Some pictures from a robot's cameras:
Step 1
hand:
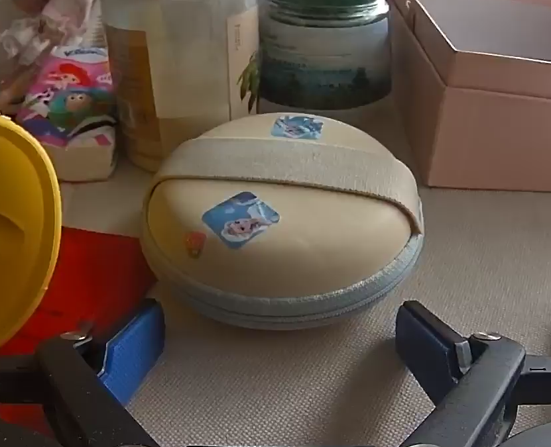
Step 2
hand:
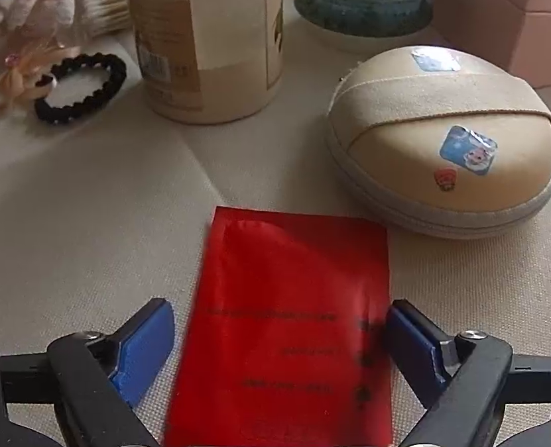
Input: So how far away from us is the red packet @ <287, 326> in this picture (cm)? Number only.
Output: 16.4
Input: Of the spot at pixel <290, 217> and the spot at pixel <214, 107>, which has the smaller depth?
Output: spot at pixel <290, 217>
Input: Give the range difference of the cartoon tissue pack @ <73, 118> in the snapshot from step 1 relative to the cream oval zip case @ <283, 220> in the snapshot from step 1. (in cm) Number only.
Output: 8.5
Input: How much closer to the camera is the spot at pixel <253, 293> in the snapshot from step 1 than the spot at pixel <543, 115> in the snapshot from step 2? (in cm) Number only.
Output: 3.8
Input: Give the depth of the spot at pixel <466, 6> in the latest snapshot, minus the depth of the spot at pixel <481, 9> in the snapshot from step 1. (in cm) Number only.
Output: -8.2
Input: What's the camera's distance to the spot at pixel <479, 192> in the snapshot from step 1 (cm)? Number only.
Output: 22.4
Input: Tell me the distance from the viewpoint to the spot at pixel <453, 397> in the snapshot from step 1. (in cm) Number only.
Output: 7.7
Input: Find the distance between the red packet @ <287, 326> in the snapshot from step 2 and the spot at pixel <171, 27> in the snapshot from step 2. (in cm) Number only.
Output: 12.9
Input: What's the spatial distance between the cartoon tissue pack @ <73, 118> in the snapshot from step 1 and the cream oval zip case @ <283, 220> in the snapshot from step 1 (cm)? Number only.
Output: 14.5
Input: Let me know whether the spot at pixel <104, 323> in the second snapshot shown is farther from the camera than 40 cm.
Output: no
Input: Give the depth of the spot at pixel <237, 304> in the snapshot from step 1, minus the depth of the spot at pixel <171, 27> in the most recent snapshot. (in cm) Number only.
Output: -4.7
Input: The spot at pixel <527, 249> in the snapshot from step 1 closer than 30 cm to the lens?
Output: yes
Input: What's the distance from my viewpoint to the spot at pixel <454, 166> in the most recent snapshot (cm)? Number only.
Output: 16.5
